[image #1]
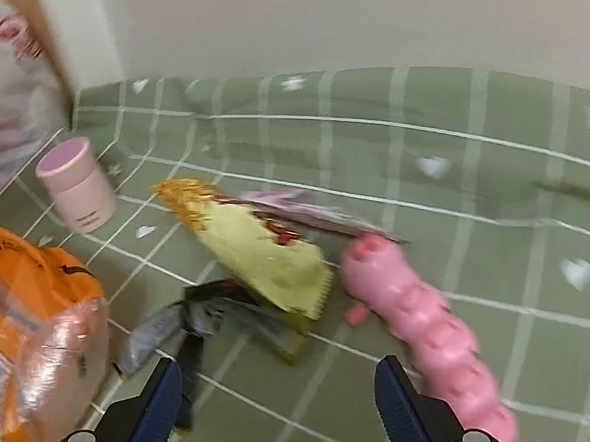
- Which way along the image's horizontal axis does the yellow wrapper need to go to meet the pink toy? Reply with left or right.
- right
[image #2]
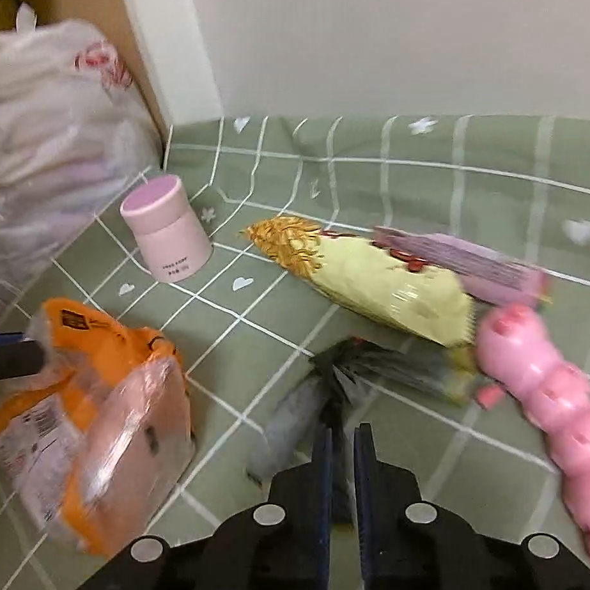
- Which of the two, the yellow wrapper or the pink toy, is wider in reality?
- the yellow wrapper
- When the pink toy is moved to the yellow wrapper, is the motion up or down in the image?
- up
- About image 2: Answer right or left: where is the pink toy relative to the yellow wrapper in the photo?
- right
